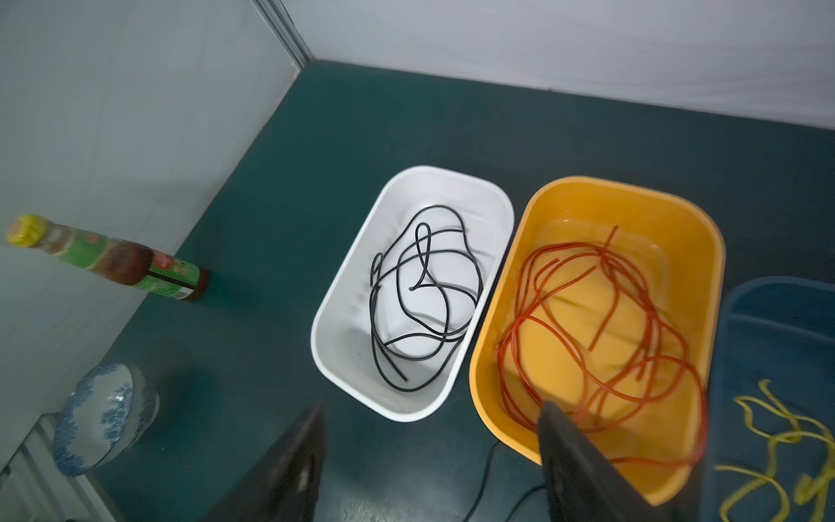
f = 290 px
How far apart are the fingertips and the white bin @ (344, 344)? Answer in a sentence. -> The Euclidean distance from the gripper fingertips to the white bin @ (344, 344) is 273 millimetres.
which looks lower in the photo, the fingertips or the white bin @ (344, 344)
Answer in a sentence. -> In the photo, the fingertips appear lower than the white bin @ (344, 344).
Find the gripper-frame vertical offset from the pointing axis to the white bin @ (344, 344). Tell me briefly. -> Move the gripper 157 millimetres down.
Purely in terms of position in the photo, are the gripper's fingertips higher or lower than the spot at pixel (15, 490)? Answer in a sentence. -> The gripper's fingertips are higher in the photo.
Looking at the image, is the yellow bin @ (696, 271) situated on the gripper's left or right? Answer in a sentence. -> With respect to the fingers, the yellow bin @ (696, 271) is located on the right.
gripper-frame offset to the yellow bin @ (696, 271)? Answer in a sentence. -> Move the gripper 239 millimetres right, 45 millimetres down and 162 millimetres forward.
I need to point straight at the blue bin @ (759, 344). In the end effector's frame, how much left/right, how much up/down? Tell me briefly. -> It's 298 millimetres right and 101 millimetres down.
